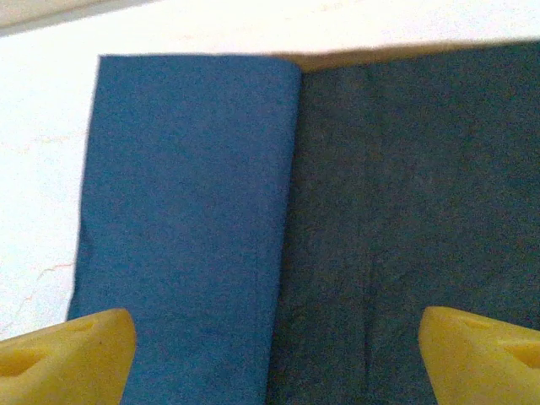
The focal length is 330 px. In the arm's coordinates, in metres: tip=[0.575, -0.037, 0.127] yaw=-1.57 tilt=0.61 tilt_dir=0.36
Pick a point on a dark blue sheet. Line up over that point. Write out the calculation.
Dark blue sheet: pixel (190, 152)
Where the gripper would land: (305, 294)
Offset right in the picture ≈ -0.054 m
Offset up in the picture ≈ 0.067 m
Picture right, in the arm's axes = (cos(yaw), sin(yaw)) = (cos(-1.57), sin(-1.57)) = (0.001, -1.000)
Picture up, in the arm's axes = (-sin(yaw), cos(yaw)) = (1.000, 0.001)
Move = offset right × picture right + offset up × picture up = -0.054 × (0.001, -1.000) + 0.067 × (1.000, 0.001) = (0.067, 0.054) m
Goal = tip + move = (0.575, -0.037) + (0.067, 0.054) = (0.642, 0.017) m
Distance to move = √(0.067² + 0.054²) = 0.086 m
Lined up to begin with (within 0.02 m)? 0.086 ≥ 0.02, so no
